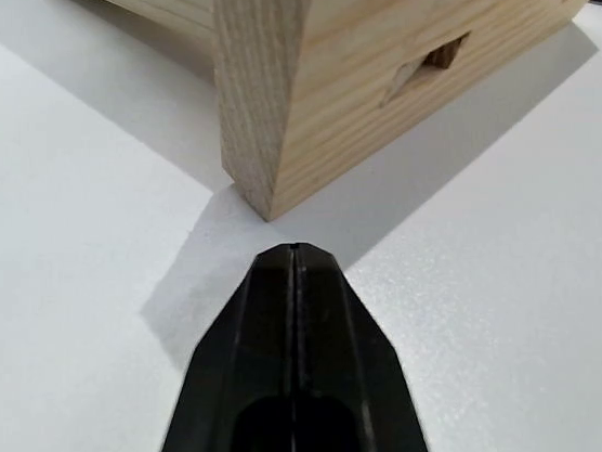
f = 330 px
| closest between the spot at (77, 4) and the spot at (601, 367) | spot at (601, 367) |
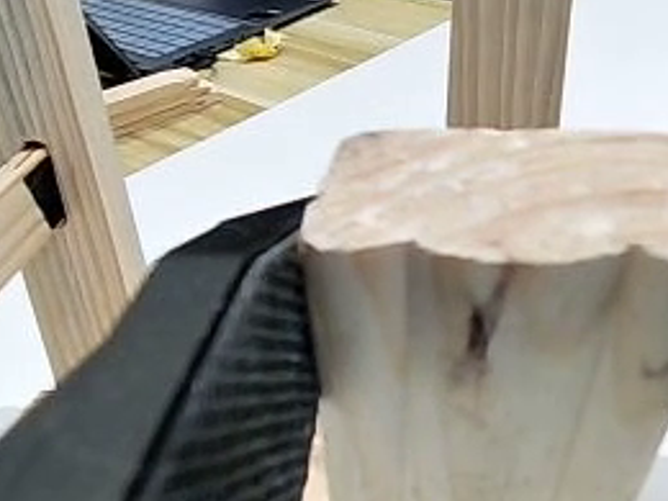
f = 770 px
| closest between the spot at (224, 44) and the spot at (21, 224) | spot at (21, 224) |
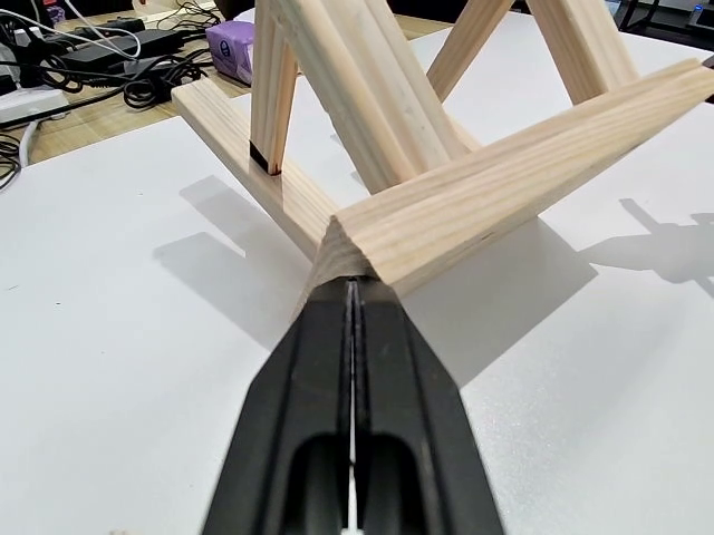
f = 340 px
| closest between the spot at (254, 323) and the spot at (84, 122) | spot at (254, 323) |
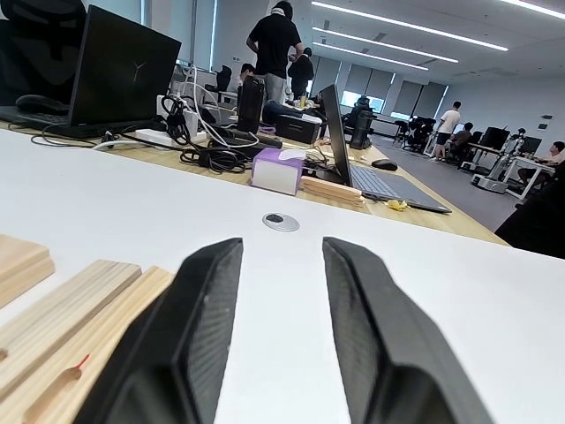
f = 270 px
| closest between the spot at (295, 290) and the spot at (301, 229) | spot at (295, 290) |
